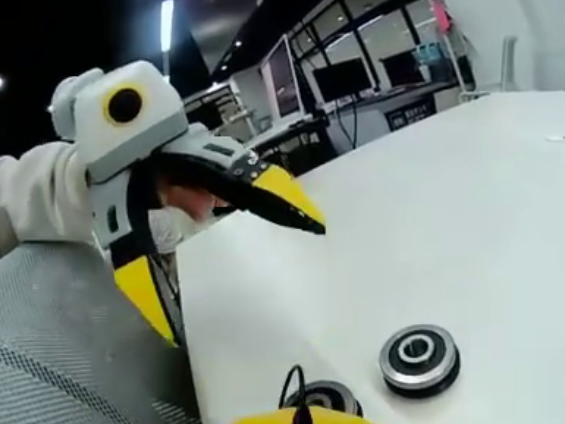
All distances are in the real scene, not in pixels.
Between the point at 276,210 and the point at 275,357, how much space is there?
0.364 ft

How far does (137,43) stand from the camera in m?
3.192

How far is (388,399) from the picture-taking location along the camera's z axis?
136 millimetres

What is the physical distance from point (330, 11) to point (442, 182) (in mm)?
4876

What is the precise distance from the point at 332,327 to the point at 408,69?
10.910 ft

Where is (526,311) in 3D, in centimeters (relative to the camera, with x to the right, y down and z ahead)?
(14.9, 5.4, 13.9)

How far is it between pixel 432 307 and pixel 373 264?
3.29 inches

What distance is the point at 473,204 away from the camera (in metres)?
0.281

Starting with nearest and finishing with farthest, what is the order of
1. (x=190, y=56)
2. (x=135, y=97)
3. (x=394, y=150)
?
(x=135, y=97)
(x=394, y=150)
(x=190, y=56)

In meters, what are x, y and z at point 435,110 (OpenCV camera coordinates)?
(1.189, -0.850, 2.182)

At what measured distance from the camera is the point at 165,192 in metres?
0.232

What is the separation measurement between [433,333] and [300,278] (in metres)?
0.167

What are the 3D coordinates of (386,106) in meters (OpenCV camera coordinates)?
(0.731, -0.782, 2.066)

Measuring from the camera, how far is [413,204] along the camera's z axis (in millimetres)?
341

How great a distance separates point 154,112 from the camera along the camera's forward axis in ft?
0.613

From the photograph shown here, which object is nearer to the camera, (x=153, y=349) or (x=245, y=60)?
(x=153, y=349)

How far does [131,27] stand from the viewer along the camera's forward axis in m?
2.808

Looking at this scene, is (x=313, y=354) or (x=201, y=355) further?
(x=201, y=355)

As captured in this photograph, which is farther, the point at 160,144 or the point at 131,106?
the point at 160,144

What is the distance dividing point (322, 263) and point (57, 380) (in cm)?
25.5

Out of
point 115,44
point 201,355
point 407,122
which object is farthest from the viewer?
point 115,44

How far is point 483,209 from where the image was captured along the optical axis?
26.4cm

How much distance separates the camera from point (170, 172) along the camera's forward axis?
211mm
